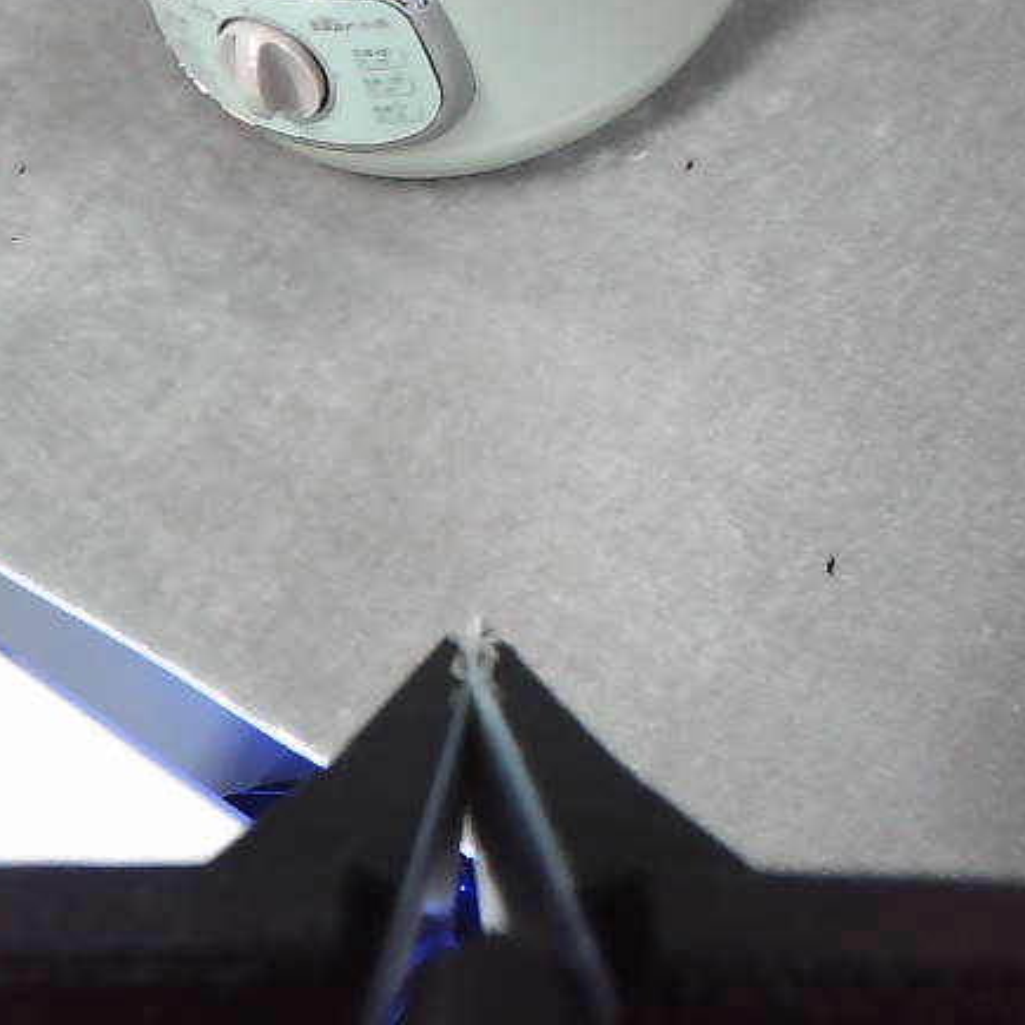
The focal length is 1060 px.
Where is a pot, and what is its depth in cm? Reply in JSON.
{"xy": [465, 15], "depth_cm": 32.9}
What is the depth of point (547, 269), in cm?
39.9
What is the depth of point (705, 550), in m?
0.344
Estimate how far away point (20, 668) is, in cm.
38.6
